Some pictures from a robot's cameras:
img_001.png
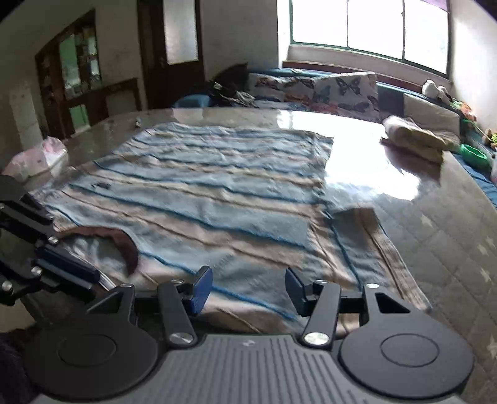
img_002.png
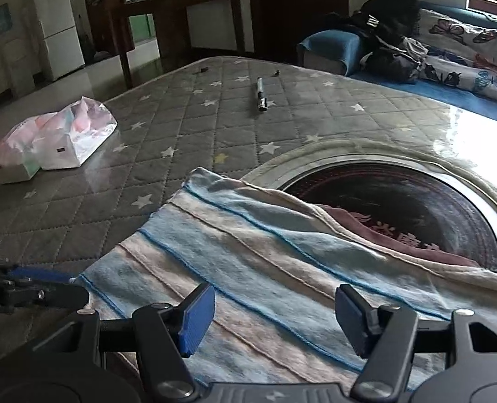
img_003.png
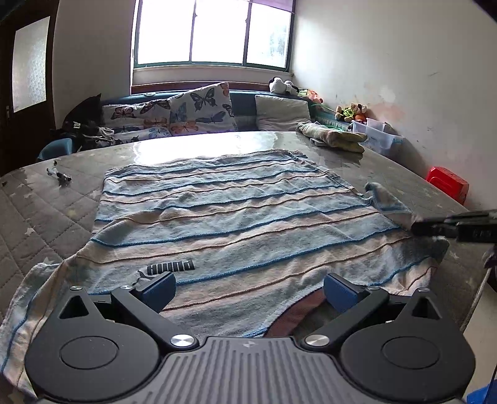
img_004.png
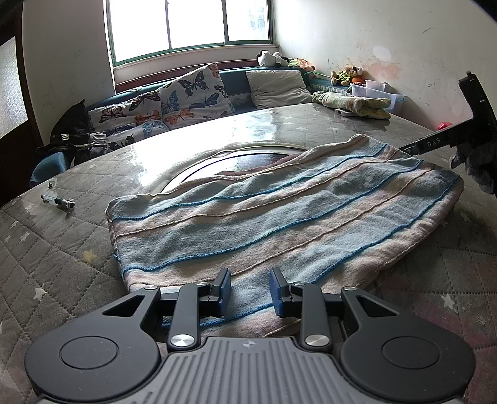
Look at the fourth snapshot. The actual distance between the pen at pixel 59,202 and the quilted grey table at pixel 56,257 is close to 0.14 metres.
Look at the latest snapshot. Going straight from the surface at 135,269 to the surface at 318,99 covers 0.70 metres.
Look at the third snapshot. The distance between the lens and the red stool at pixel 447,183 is 1.09 metres.
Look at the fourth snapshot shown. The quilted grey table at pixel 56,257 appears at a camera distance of 0.20 metres.
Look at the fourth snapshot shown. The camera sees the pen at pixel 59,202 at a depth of 0.28 metres.
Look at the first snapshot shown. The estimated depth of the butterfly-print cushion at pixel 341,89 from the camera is 1.60 metres.
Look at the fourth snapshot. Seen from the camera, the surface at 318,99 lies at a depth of 0.64 metres.
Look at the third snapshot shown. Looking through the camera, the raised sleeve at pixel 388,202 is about 0.31 metres away.
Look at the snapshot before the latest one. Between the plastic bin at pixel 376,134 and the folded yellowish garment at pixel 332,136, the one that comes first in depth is the folded yellowish garment.
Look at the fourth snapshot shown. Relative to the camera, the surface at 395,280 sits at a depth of 0.16 metres.
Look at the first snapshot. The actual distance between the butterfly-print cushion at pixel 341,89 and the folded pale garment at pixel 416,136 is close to 1.56 metres.
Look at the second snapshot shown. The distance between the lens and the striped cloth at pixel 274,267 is 0.26 metres.
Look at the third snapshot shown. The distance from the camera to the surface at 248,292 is 0.19 metres.
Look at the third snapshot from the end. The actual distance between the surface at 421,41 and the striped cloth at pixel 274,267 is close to 1.81 metres.
